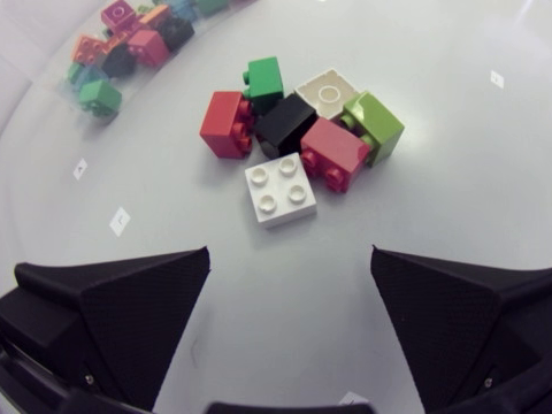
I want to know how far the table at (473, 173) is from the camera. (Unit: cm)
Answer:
13.8 cm
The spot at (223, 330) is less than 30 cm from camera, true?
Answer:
yes
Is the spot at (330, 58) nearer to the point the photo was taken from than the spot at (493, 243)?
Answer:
no
